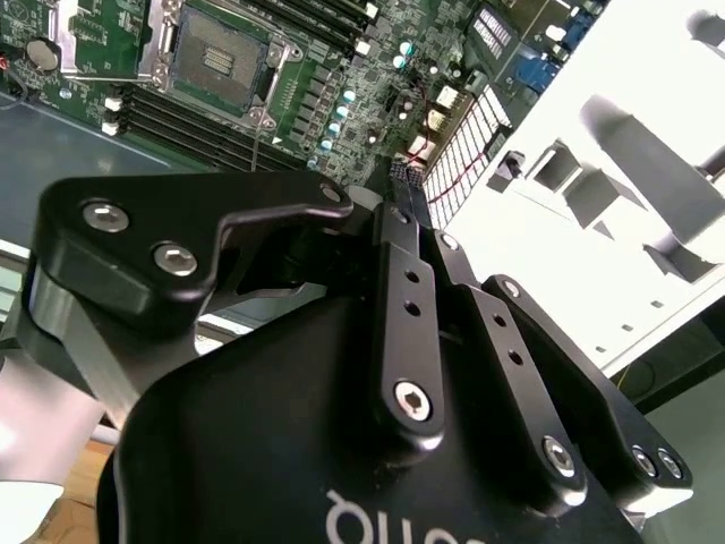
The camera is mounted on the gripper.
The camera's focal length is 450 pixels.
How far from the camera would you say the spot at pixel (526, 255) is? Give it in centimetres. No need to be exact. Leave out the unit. 43
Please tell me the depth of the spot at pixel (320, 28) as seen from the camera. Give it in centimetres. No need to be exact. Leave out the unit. 30
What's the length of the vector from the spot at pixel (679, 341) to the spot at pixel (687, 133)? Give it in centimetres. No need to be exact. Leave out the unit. 157
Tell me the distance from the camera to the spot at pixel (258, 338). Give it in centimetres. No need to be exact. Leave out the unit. 8
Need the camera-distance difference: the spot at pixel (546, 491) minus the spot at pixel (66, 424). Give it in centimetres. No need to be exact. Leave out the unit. -34
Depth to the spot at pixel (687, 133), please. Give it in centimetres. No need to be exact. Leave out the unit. 34
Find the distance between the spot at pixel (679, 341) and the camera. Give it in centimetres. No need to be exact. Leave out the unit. 159
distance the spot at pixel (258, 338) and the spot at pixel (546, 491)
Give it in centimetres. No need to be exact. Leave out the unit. 5
